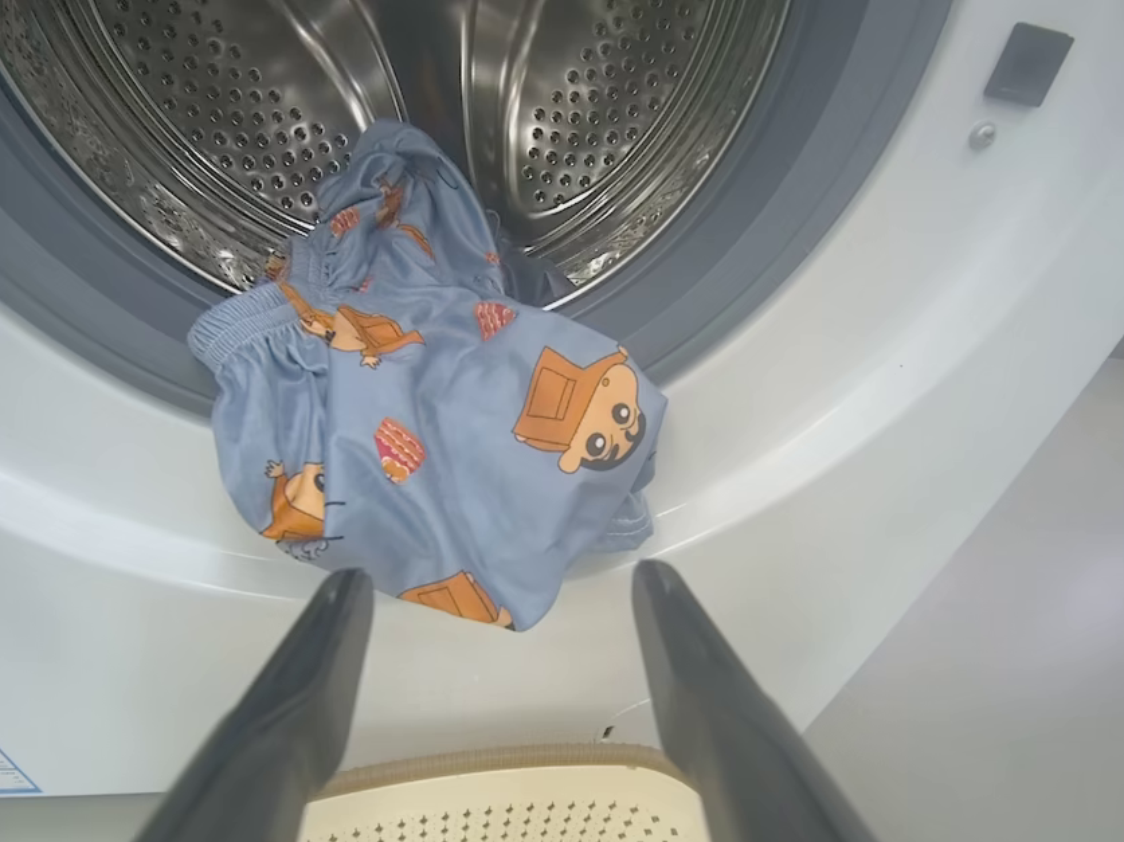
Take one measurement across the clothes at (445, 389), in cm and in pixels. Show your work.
True size ≈ 12.5 cm
Edge pixels: (277, 543), (537, 306)
Apparent size = √((537 - 277)² + (543 - 306)²) = 352 px
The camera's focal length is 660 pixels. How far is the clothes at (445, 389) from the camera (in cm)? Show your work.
Distance = focal length · true size / apparent size = 660 · 12.5 / 352 = 23.4 cm
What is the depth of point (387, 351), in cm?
23.1
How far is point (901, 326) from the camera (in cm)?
23.7
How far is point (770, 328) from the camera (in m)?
0.239
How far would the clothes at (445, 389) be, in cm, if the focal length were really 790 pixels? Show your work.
Distance = focal length · true size / apparent size = 790 · 12.5 / 352 = 28.1 cm
